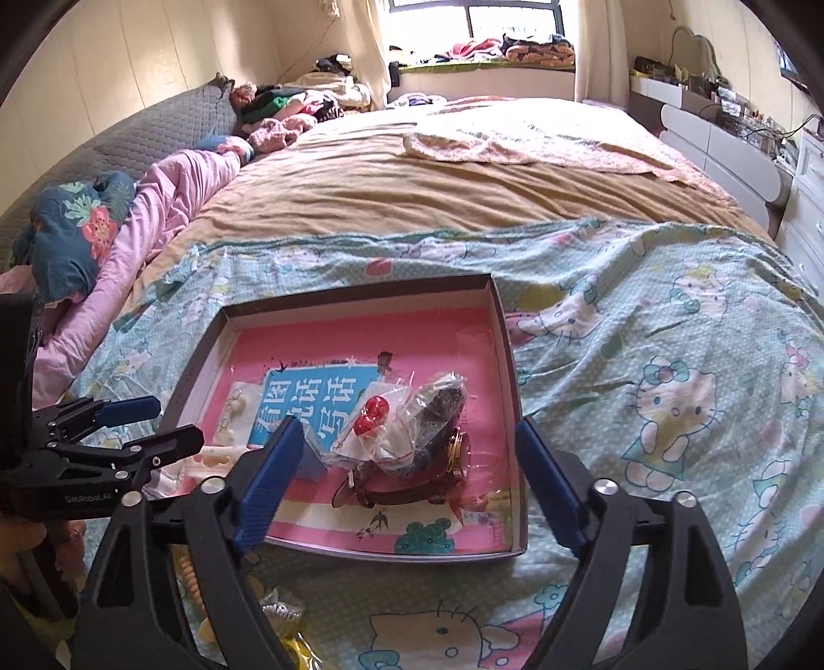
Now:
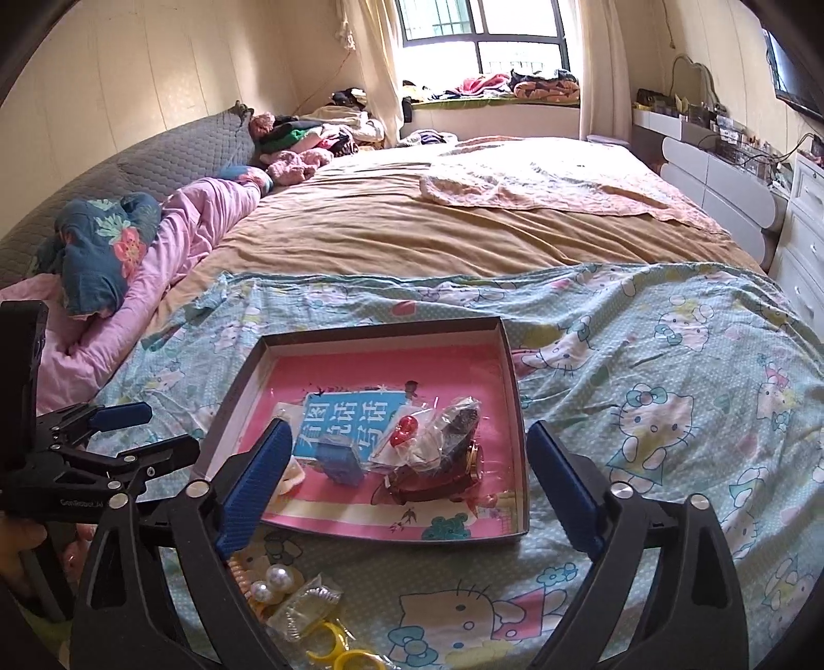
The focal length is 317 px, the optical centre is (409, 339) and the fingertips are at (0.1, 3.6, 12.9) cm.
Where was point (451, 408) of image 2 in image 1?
[429, 387]
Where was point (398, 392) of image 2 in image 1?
[369, 366]
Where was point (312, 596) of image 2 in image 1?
[269, 613]
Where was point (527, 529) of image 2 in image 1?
[524, 539]
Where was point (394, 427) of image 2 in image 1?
[360, 410]
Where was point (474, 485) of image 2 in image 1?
[457, 485]
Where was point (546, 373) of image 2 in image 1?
[547, 341]
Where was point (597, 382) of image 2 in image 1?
[609, 354]
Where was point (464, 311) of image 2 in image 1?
[449, 268]
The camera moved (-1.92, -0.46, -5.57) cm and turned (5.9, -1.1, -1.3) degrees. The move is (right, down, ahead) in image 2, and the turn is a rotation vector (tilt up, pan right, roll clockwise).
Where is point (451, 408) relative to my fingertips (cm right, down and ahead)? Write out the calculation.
In image 1: (429, 387)
Lens distortion: too large to triangulate
Depth ≈ 25.1 cm
Right of the camera ≈ 3.5 cm
Down from the camera ≈ 5.6 cm
Offset = (right, down, depth) − fingertips = (3.5, 5.6, 25.1) − (0.1, 3.6, 12.9) = (3.4, 2.0, 12.2) cm
If I closed now, would that point be between the fingertips? no
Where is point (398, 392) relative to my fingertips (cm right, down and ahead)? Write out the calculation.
In image 1: (369, 366)
Lens distortion: small
Corrected for the turn = (369, 366) rotated by (-5.9, 1.1, 1.3) degrees = (374, 398)
Disparity in x = 374 − 398 = -24 px
Pixels from centre = 374 − 409 = -35 px
Depth = (focal length × move right − pixels from centre × move ahead) ÷ disparity = (317 × (-1.92) − (-35) × (-5.57)) ÷ (-24) = (-608.64 − 194.95) ÷ (-24) = -803.59 ÷ (-24) = 33.5 cm
Right of the camera = (x − centre x) × depth ÷ focal length = (398 − 409) × 33.5 ÷ 317 = -1.2 cm
Down from the camera = (y − centre y) × depth ÷ focal length = (392 − 339) × 33.5 ÷ 317 = 5.6 cm
Offset = (right, down, depth) − fingertips = (-1.2, 5.6, 33.5) − (0.1, 3.6, 12.9) = (-1.3, 2.0, 20.6) cm
If I closed now, would that point be between the fingertips? no
